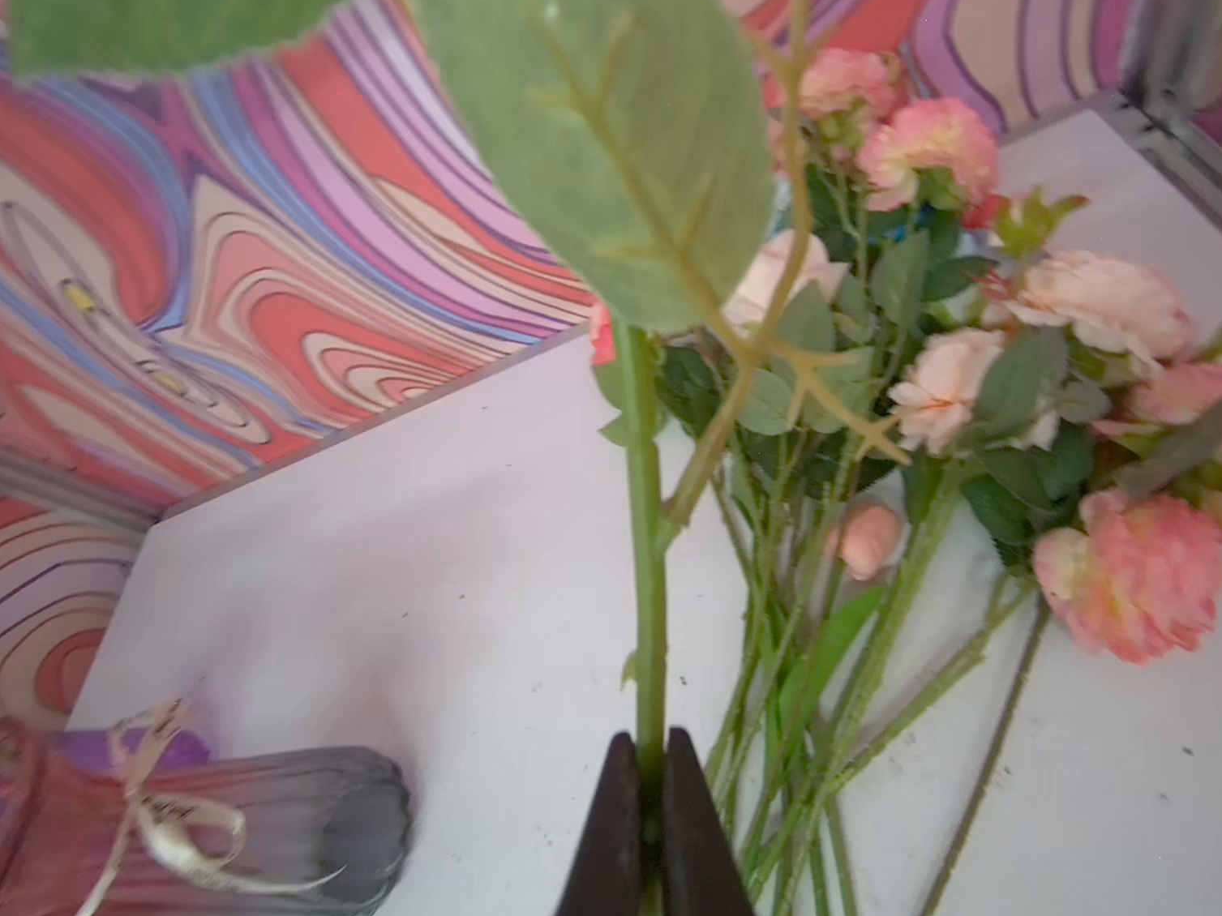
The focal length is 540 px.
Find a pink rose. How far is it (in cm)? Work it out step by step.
Pixel: (1130, 578)
Endpoints: (1117, 656), (1137, 502)
Size in pixels = sqrt((1137 - 1117)**2 + (656 - 502)**2) = 155 px
Physical size ~ 6.3 cm
Distance = focal length * physical size / size in pixels = 540 * 6.3 / 155 = 21.9 cm
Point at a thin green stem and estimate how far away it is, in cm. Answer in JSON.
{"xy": [1039, 628], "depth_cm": 27.0}
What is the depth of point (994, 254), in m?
0.301
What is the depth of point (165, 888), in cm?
25.4
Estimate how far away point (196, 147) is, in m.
0.422
